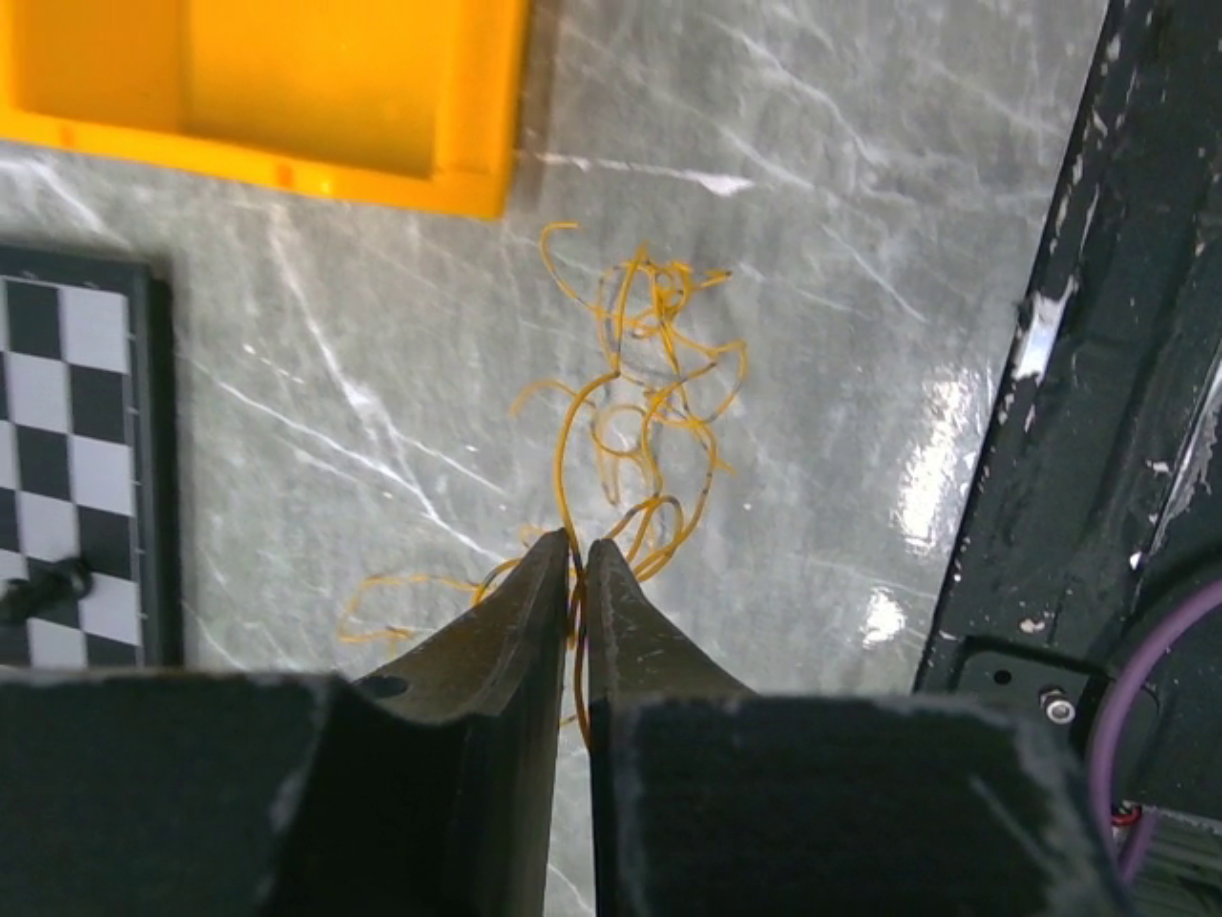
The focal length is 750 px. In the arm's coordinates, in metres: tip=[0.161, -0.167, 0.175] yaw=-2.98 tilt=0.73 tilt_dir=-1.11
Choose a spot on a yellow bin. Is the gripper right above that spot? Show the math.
Yellow bin: at (354, 100)
Going straight down, the gripper lands at: (701, 432)
Error right in the picture ≈ -0.148 m
Error up in the picture ≈ 0.134 m
Picture right, in the arm's axes = (cos(yaw), sin(yaw)) = (cos(-2.98), sin(-2.98)) = (-0.987, -0.161)
Picture up, in the arm's axes = (-sin(yaw), cos(yaw)) = (0.161, -0.987)
Move = error right · picture right + error up · picture up = -0.148 · (-0.987, -0.161) + 0.134 · (0.161, -0.987) = (0.168, -0.108) m
New position = tip + move = (0.161, -0.167) + (0.168, -0.108) = (0.329, -0.275) m
Distance to move = √(0.168² + (-0.108)²) = 0.200 m
Lined up (within 0.02 m)? 0.200 ≥ 0.02, so no
